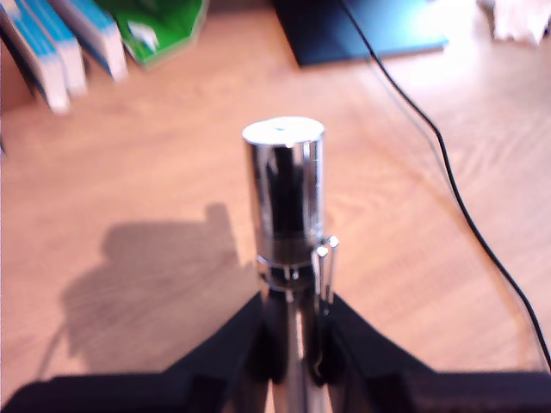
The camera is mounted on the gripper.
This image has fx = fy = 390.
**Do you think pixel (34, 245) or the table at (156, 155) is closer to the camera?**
pixel (34, 245)

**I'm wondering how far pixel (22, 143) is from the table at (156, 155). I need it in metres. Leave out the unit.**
0.105

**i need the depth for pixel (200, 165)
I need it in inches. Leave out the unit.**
13.3

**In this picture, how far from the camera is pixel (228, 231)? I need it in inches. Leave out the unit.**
12.5

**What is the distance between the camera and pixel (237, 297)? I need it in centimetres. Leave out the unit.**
29.8

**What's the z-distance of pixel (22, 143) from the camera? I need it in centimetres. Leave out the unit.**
31.9

